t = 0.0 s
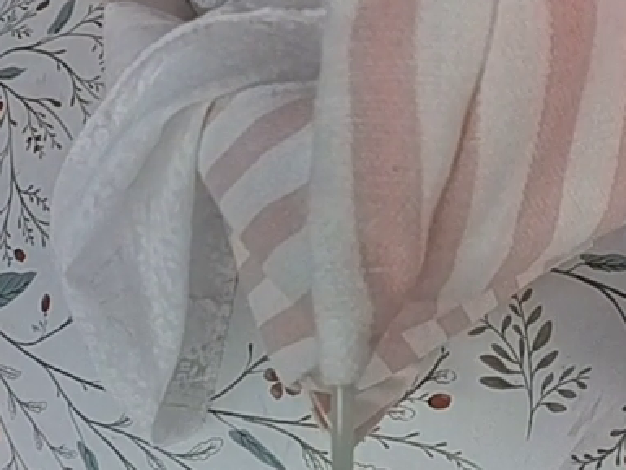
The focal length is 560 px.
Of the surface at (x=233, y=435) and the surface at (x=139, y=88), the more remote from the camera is the surface at (x=233, y=435).
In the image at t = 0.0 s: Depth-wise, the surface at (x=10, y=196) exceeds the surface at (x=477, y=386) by 7.1 centimetres.
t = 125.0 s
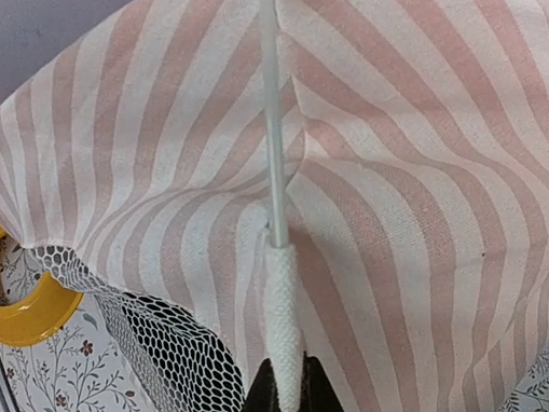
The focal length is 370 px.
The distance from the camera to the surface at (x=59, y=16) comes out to 48.7 centimetres.
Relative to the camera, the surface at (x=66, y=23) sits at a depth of 50.2 centimetres.
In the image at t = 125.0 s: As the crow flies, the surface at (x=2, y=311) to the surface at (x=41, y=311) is 5.9 centimetres.
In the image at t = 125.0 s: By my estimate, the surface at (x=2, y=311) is 37.6 centimetres from the camera.
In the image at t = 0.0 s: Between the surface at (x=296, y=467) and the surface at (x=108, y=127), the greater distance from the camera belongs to the surface at (x=296, y=467).
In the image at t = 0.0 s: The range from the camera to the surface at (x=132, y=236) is 15.1 centimetres.
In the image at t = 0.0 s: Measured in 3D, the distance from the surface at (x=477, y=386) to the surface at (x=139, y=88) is 14.5 centimetres.
